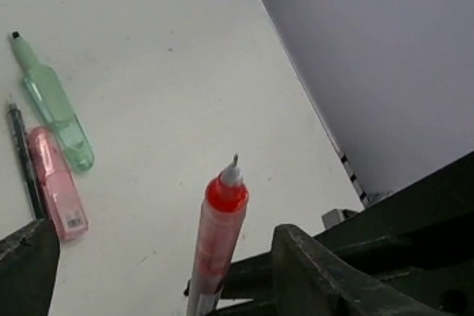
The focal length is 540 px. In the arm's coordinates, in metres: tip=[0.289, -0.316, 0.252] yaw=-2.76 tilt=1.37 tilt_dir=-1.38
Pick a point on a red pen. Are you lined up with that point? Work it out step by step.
Red pen: at (226, 197)
Where the gripper would land if it went straight down: (162, 234)
Gap right in the picture ~ -0.007 m (measured in the arm's xy plane; from this camera angle, the point appears right of the landing spot)
Gap up in the picture ~ 0.002 m
Picture right, in the arm's axes = (cos(yaw), sin(yaw)) = (cos(-2.76), sin(-2.76)) = (-0.928, -0.372)
Picture up, in the arm's axes = (-sin(yaw), cos(yaw)) = (0.372, -0.928)
Move = gap right * picture right + gap up * picture up = -0.007 * (-0.928, -0.372) + 0.002 * (0.372, -0.928) = (0.007, 0.001) m
New position = tip + move = (0.289, -0.316) + (0.007, 0.001) = (0.296, -0.315) m
Length of the move = sqrt(0.007**2 + 0.001**2) = 0.007 m
Lined up (within 0.02 m)? 0.007 < 0.02, so yes
